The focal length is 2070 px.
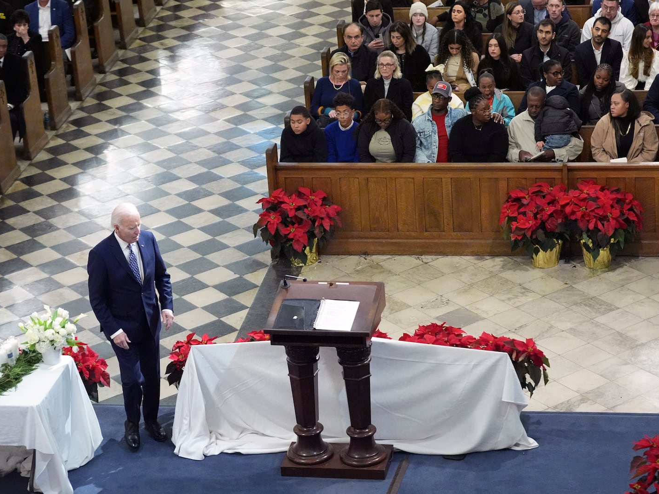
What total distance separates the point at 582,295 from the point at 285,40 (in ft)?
37.6

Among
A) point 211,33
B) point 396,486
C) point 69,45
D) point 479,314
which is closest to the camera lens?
point 396,486

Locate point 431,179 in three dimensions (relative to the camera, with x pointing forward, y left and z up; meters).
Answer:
(15.48, -0.77, 0.50)

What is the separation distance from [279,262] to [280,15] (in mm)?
11641

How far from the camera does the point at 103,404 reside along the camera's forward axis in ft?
40.2

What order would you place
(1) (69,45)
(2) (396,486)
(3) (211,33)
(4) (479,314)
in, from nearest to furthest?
(2) (396,486), (4) (479,314), (1) (69,45), (3) (211,33)

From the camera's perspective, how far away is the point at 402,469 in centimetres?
1027

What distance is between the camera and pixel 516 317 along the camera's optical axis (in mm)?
14015

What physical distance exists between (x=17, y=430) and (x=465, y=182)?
609 centimetres

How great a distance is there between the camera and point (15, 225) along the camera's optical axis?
17.5 metres

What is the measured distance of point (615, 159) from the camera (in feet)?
50.4

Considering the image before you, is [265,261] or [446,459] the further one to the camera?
[265,261]

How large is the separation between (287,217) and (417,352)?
536cm

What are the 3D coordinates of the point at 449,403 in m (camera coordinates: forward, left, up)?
(10.42, -0.61, -0.79)

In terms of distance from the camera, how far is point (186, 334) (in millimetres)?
14352

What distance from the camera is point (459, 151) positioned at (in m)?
15.7

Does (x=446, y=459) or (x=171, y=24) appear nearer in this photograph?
(x=446, y=459)

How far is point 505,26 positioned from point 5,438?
9.63 m

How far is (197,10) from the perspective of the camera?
27595mm

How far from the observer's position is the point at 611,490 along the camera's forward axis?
9702 millimetres

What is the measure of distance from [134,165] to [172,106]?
8.60ft

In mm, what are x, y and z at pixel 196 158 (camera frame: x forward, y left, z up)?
(19657, 1266, 844)

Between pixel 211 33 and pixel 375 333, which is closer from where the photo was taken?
pixel 375 333
